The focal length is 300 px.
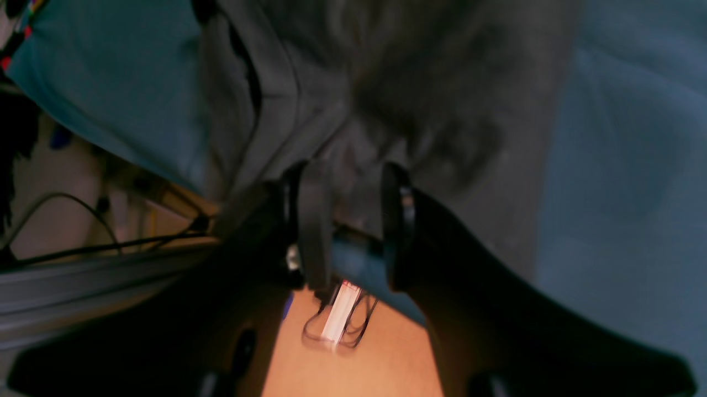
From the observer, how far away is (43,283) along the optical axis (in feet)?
0.674

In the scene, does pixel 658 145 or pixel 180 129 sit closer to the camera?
pixel 658 145

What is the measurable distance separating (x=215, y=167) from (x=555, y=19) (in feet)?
0.782

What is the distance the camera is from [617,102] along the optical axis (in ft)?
0.496

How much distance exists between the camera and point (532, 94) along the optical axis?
0.163 metres

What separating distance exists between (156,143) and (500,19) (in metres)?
0.272

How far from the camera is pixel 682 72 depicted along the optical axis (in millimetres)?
141

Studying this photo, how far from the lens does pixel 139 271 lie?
0.825 feet

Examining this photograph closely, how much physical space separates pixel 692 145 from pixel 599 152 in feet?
0.122

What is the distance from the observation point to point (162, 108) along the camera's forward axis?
0.257 metres

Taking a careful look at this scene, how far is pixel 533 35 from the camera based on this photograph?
0.162 metres

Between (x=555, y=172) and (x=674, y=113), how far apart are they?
0.056m

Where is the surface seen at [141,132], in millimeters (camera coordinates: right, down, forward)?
(-188, -59, 267)

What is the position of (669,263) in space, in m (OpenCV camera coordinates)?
(0.152, 0.031, 0.143)

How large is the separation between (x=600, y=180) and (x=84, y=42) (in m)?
0.438

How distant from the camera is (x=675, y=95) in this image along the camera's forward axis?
0.143 meters

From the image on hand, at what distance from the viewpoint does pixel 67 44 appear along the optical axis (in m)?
0.299

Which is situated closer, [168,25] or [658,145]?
[658,145]

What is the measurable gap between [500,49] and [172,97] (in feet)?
0.818

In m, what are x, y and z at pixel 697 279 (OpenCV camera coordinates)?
(0.162, 0.038, 0.139)

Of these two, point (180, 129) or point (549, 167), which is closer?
point (549, 167)
